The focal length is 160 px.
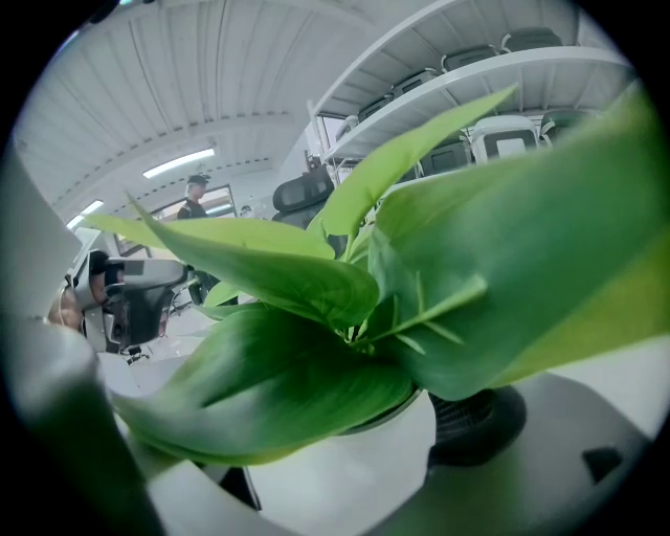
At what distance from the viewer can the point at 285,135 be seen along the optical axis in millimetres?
2475

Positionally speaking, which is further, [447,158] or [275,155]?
[275,155]

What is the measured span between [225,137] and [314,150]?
9.318 feet

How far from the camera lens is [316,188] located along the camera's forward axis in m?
0.662

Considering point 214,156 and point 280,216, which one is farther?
point 214,156

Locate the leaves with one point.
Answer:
(314, 282)

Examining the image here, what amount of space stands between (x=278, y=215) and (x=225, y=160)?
370.5 cm

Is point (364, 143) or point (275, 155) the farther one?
point (275, 155)

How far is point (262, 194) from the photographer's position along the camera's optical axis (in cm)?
374.2

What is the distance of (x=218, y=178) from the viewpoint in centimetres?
308.5

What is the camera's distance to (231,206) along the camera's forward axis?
11.651 feet

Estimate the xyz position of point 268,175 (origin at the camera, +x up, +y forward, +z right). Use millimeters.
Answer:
(2531, 3719, -1877)

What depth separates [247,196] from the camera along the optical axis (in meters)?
3.573

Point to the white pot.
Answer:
[347,471]

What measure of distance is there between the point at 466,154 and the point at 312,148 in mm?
4971

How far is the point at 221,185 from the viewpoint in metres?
3.182

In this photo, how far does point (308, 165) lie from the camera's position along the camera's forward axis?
156.5 centimetres

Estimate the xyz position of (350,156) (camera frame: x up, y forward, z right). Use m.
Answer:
(1.002, 1.236, 0.109)

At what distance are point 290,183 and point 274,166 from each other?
4.114 meters
